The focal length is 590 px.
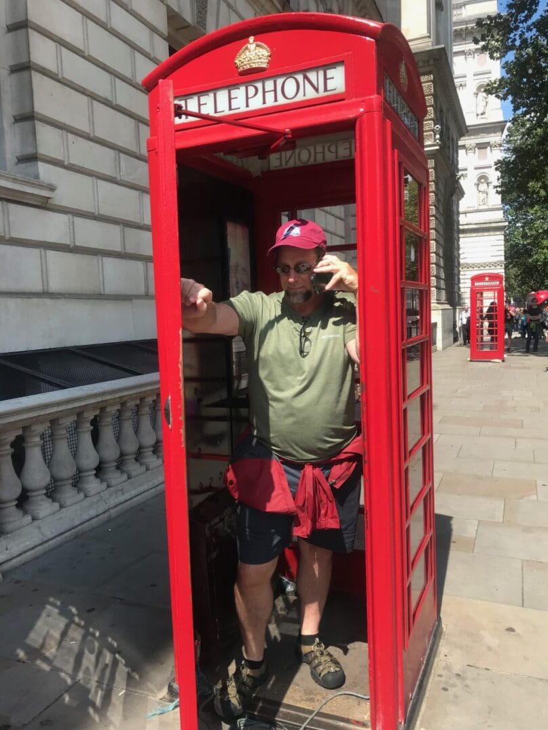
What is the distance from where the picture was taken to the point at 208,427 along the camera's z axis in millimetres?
3066

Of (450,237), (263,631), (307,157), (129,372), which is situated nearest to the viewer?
(263,631)

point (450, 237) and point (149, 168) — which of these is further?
point (450, 237)

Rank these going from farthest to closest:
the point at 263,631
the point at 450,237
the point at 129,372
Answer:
1. the point at 450,237
2. the point at 129,372
3. the point at 263,631

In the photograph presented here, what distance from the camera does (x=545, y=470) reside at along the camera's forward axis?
6.03 metres

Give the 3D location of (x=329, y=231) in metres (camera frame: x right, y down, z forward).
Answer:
(0.26, -0.64, 2.81)

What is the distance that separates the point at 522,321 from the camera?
2618cm

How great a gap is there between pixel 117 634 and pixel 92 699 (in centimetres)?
51

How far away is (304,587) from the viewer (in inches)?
108

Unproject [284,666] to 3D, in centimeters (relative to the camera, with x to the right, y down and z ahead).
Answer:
(5, 144, 279)

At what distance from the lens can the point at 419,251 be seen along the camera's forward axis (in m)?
2.58

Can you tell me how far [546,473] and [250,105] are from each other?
5166 millimetres

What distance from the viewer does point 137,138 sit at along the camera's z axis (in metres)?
8.51

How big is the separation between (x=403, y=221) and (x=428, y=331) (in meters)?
0.71

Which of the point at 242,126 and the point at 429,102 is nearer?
the point at 242,126

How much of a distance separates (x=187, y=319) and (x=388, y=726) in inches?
67.0

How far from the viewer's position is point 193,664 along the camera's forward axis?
6.80 feet

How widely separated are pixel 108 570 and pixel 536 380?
1141 centimetres

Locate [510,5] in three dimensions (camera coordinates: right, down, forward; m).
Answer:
(6.54, -9.94, 16.20)

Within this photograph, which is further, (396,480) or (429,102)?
(429,102)

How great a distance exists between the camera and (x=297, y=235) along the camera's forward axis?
2321mm

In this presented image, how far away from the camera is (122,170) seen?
8237 mm

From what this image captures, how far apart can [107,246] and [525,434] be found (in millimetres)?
6124
